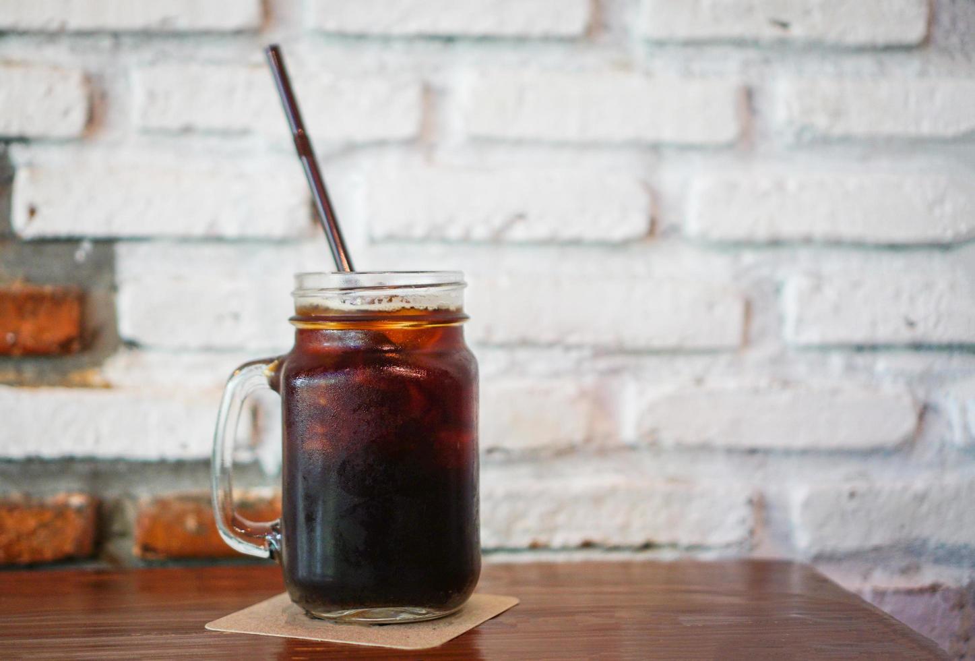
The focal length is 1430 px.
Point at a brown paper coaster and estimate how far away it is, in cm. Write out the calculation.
Position in the image: (362, 634)
Opposite edges: (207, 625), (517, 601)
Span in pixels = sqrt((517 - 207)^2 + (625 - 601)^2) = 311 px
True span ≈ 12.3 cm
Depth = focal length * true span / span in pixels = 1430 * 12.3 / 311 = 56.6 cm
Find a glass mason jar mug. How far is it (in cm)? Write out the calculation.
Position in the image: (366, 450)
Opposite edges: (364, 620), (372, 274)
Span in pixels = sqrt((372 - 364)^2 + (620 - 274)^2) = 346 px
True span ≈ 13.7 cm
Depth = focal length * true span / span in pixels = 1430 * 13.7 / 346 = 56.6 cm
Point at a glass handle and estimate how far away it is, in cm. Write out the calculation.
Position in the image: (225, 460)
Opposite edges: (239, 368), (241, 552)
Span in pixels = sqrt((241 - 239)^2 + (552 - 368)^2) = 184 px
True span ≈ 7.7 cm
Depth = focal length * true span / span in pixels = 1430 * 7.7 / 184 = 59.8 cm
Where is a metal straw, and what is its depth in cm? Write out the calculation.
Position in the image: (307, 159)
Opposite edges: (270, 46), (346, 270)
Span in pixels = sqrt((346 - 270)^2 + (270 - 46)^2) = 237 px
True span ≈ 10.0 cm
Depth = focal length * true span / span in pixels = 1430 * 10.0 / 237 = 60.3 cm
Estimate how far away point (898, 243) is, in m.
0.711
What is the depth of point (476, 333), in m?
0.698
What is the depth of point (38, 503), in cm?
69.4
